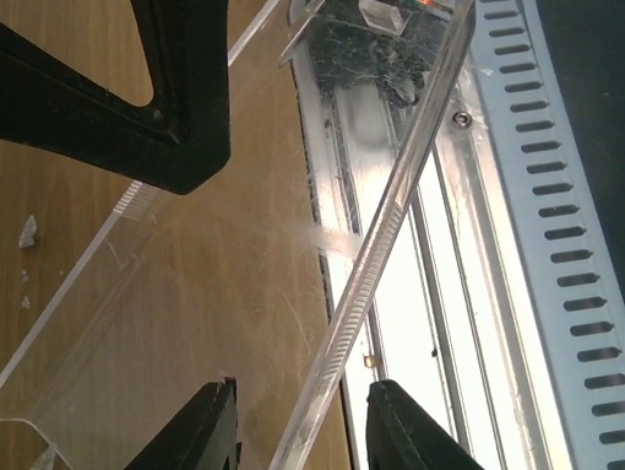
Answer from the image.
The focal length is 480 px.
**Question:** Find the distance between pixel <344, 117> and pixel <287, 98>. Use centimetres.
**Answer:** 3.1 centimetres.

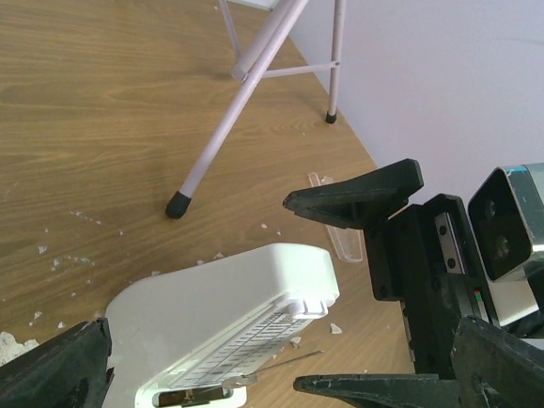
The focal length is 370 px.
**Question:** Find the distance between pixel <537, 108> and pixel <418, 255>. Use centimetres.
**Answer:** 50.6 centimetres.

